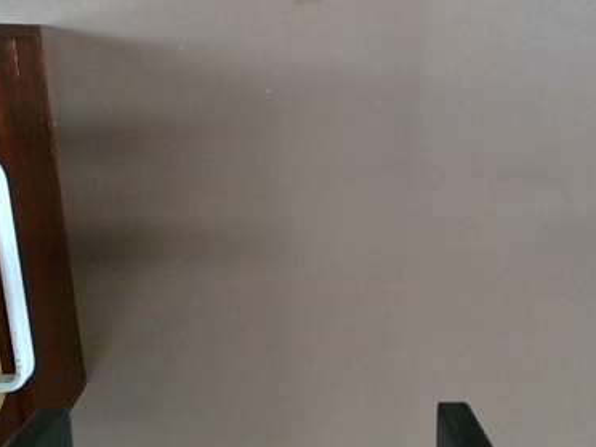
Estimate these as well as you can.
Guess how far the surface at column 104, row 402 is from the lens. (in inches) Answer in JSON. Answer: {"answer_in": 25}
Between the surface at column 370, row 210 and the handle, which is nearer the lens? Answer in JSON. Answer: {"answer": "handle"}
